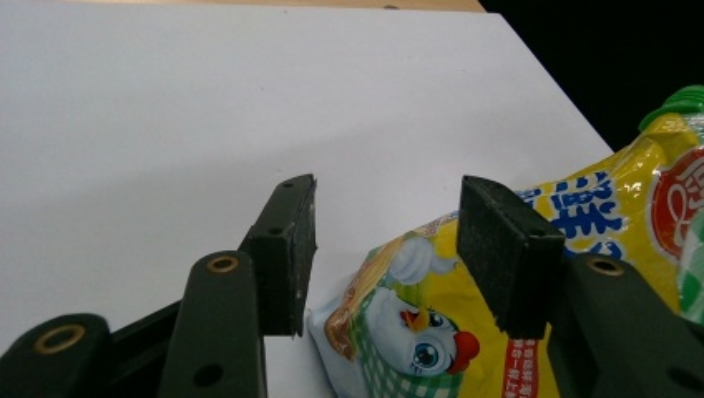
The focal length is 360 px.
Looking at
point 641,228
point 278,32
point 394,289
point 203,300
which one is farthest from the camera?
point 278,32

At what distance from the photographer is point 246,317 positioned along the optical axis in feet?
0.191

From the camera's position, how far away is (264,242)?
0.076m

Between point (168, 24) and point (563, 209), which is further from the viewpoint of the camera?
point (168, 24)

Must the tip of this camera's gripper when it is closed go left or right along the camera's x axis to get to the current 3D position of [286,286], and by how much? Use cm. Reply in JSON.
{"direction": "left", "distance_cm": 2.4}

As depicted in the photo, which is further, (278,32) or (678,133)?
(278,32)

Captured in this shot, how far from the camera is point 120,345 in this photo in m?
0.062

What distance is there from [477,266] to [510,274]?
0.055ft

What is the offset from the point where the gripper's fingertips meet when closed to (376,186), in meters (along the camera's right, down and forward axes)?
(0.009, -0.012, 0.174)

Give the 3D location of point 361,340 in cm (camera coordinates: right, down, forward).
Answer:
(0.4, 6.4, 16.3)

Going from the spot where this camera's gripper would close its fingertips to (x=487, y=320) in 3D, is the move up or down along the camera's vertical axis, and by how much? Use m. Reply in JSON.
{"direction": "down", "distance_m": 0.044}

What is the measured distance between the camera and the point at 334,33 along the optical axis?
1.166 ft

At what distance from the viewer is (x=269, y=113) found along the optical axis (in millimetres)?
271

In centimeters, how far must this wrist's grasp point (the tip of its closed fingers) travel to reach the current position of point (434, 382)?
7.4

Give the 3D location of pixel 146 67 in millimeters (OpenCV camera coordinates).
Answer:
(-138, -89, 241)

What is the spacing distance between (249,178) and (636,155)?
0.202 m

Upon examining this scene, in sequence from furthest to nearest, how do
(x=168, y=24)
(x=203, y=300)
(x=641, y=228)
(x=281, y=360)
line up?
(x=168, y=24) > (x=281, y=360) > (x=641, y=228) > (x=203, y=300)

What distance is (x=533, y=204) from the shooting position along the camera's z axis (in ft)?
0.468

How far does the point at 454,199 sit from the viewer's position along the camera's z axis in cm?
32.1

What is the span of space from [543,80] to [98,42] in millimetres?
551

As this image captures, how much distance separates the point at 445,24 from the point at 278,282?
19.41 inches

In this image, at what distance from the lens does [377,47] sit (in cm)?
37.9

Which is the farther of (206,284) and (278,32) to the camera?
(278,32)

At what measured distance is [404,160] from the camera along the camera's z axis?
0.316m

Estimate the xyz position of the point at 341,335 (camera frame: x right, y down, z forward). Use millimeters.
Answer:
(-5, 66, 173)

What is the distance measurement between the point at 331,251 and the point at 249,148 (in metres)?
0.090

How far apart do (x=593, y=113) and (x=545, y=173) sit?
0.362m
